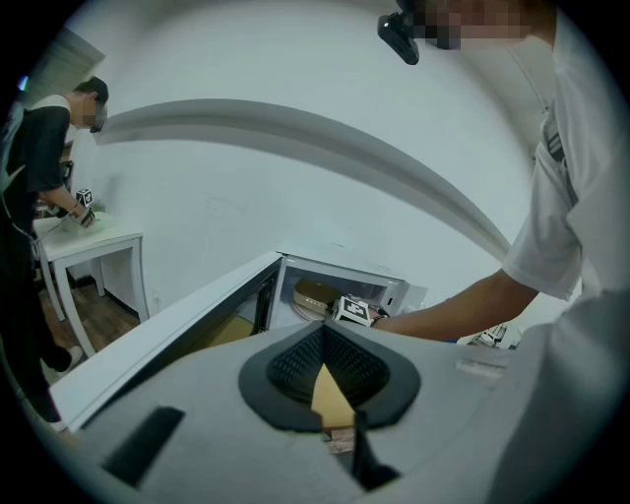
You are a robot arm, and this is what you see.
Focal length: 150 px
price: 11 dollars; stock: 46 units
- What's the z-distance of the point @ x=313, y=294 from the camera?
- 48.4 centimeters.
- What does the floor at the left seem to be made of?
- Wood or wood-look planks
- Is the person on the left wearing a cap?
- Yes, the person on the left is wearing a dark cap.
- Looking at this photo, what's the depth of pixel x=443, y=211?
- 75.7 centimeters.
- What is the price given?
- The price given is 11 dollars.
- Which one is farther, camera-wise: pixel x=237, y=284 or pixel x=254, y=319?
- Pixel x=254, y=319.
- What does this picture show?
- In a white-walled room, a person in a white shirt reaches into an open microwave while another person in dark clothes works at a white table on the left.
